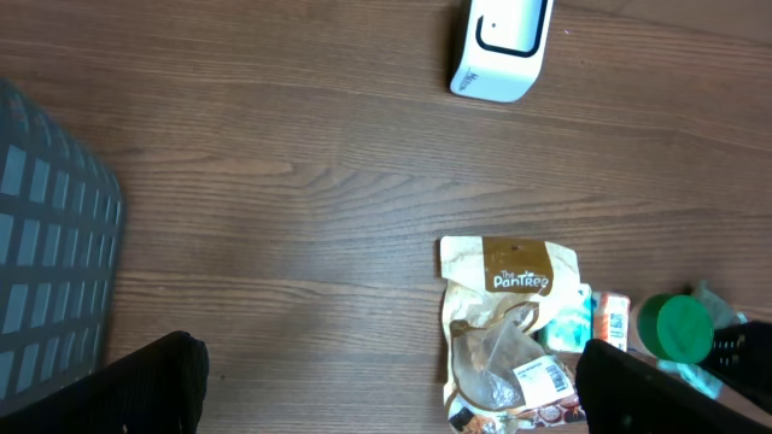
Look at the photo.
Is it the green lid or the grey basket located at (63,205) that's closer to the gripper fingers? Use a full sentence. If you compare the green lid and the grey basket, the one nearest the gripper jaws is the grey basket.
The barcode label located at (539,374) right of the gripper? True or false? True.
Using the camera on my hand, how far up or down is the barcode label located at (539,374) from where I point? Use a full sentence. In gripper coordinates, the vertical delta from the gripper's pointing axis to the barcode label located at (539,374) is 0.225 m down.
How far in front of the tool tip does the barcode label located at (539,374) sit along the gripper's pointing direction, ignoring sideways offset? Use a full sentence. In the gripper's forward direction, the gap from the tips to the barcode label located at (539,374) measures 0.198 m.
